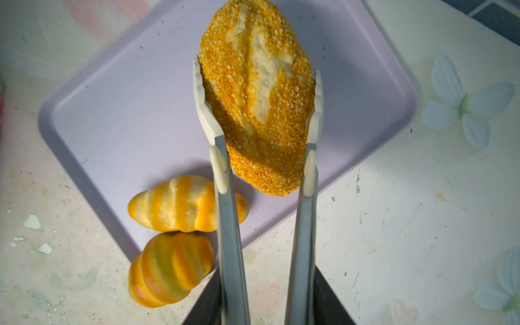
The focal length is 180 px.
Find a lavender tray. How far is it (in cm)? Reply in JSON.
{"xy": [126, 112], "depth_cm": 21.8}
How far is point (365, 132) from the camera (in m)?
0.22
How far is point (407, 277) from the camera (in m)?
0.23
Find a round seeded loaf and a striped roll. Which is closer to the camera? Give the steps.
Round seeded loaf: at (259, 112), depth ≈ 12.4 cm
Striped roll: at (180, 202), depth ≈ 18.6 cm
Depths: 12.4 < 18.6
Answer: round seeded loaf
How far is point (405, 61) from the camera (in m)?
0.22
